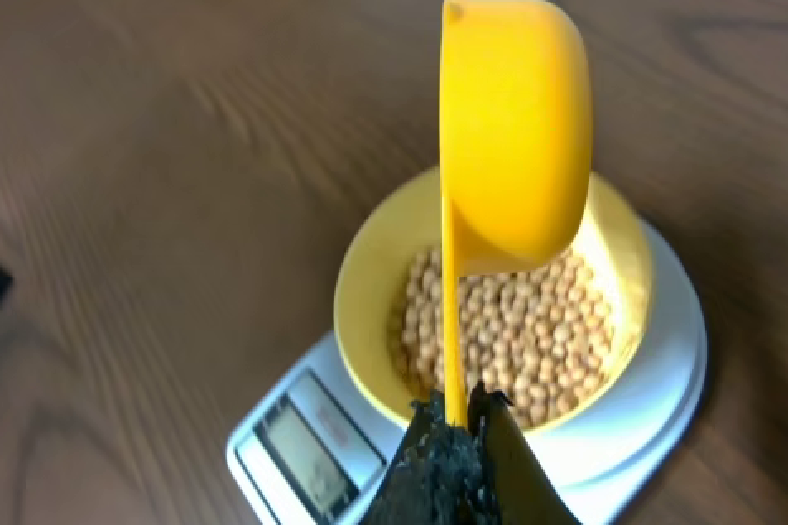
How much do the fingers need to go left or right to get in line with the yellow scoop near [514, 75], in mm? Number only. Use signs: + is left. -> -13
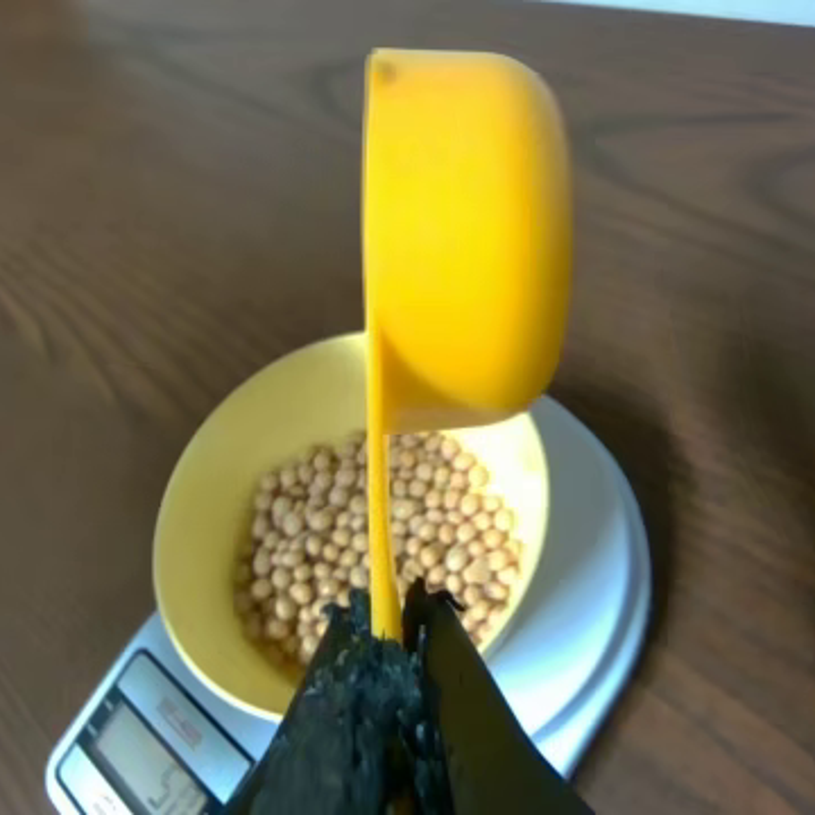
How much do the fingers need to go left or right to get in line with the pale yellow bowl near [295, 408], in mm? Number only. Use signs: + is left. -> +27
